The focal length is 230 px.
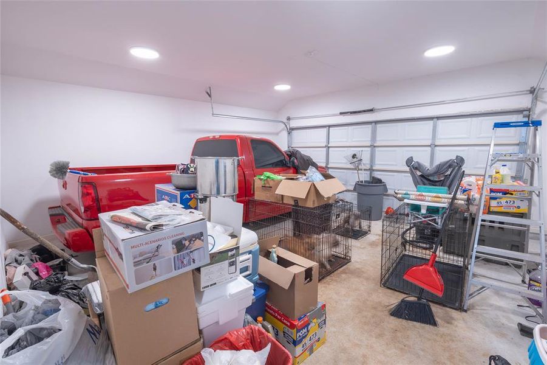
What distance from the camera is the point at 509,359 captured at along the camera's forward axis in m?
1.58

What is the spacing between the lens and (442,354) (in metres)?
1.61

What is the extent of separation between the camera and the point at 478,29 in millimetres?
2537

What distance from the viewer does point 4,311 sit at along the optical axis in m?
1.18

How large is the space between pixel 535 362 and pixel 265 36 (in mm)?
3183

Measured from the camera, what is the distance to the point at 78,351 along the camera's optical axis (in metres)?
1.07

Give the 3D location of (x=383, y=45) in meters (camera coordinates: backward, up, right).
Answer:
(-2.90, 1.72, 1.39)

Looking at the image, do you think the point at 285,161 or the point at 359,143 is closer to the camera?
the point at 285,161

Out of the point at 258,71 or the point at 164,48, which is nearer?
the point at 164,48

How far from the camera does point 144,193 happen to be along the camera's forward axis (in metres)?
2.39

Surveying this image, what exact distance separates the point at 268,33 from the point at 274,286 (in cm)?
254

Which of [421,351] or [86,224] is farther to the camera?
[86,224]

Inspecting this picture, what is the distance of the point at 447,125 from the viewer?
4125 mm

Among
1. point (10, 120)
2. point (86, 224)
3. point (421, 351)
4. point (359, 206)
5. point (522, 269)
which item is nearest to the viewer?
point (421, 351)

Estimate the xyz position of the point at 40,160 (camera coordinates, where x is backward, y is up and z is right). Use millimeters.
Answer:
(-3309, 309, -3341)

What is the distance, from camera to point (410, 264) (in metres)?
2.85

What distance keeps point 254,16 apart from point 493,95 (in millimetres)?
3974

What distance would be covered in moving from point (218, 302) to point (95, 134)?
3.86 meters

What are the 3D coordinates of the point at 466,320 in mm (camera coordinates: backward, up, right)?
(-1930, -1155, 1614)

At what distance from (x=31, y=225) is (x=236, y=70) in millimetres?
3742

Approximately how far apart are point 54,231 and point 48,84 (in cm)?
234

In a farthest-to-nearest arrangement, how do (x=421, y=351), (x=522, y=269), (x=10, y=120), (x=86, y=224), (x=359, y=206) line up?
(x=359, y=206)
(x=10, y=120)
(x=522, y=269)
(x=86, y=224)
(x=421, y=351)

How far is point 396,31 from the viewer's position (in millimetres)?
2553
